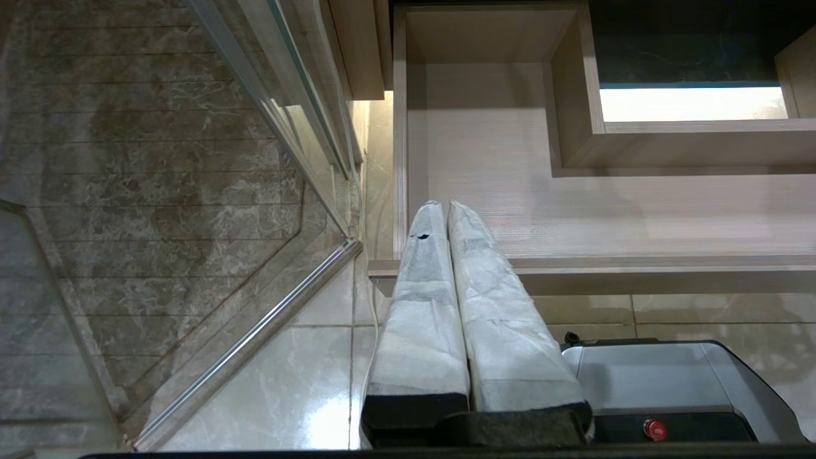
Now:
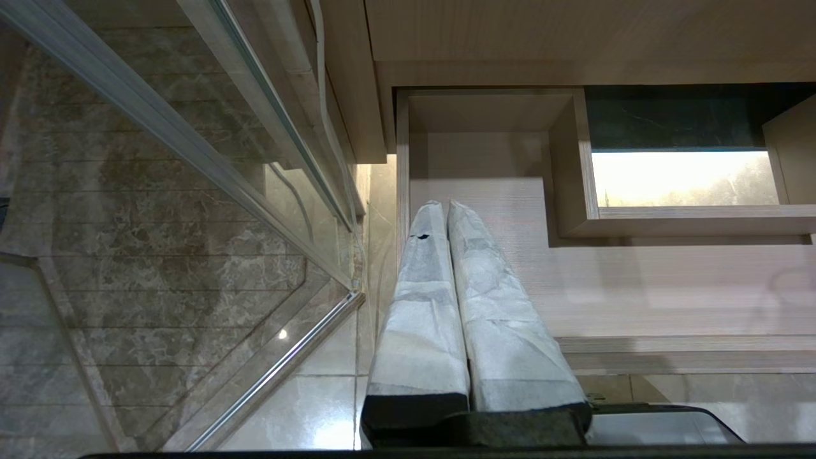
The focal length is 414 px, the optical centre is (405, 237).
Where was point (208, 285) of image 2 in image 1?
[200, 235]
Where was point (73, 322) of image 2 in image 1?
[62, 272]
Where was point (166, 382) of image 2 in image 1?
[156, 332]
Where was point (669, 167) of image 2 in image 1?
[676, 101]
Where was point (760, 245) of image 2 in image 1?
[772, 175]
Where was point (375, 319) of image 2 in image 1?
[373, 270]
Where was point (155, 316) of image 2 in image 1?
[146, 266]
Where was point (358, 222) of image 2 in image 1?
[356, 169]
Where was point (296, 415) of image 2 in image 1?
[291, 366]
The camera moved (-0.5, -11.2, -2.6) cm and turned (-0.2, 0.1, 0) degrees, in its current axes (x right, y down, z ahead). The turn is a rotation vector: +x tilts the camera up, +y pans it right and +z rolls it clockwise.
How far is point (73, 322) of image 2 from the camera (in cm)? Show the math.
In image 1: (62, 272)
Lens distortion: small
Without the rotation = (62, 272) rotated by (0.2, -0.1, 0) degrees = (61, 271)
Parallax in y = 271 - 322 = -51 px
Pixels from centre = 271 - 237 = 34 px
Depth = (focal length * move down - pixels from centre * move ahead) / parallax = (414 * (-11.2) - 34 * (-2.6)) / (-51) = (-4636.8 - (-88.4)) / (-51) = -4548.4 / (-51) = 89.2 cm
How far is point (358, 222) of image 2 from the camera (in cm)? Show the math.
In image 1: (356, 169)
Lens distortion: small
Without the rotation = (356, 169) rotated by (0.2, -0.1, 0) degrees = (355, 168)
Parallax in y = 168 - 222 = -54 px
Pixels from centre = 168 - 237 = -69 px
Depth = (focal length * move down - pixels from centre * move ahead) / parallax = (414 * (-11.2) - (-69) * (-2.6)) / (-54) = (-4636.8 - 179.4) / (-54) = -4816.2 / (-54) = 89.2 cm
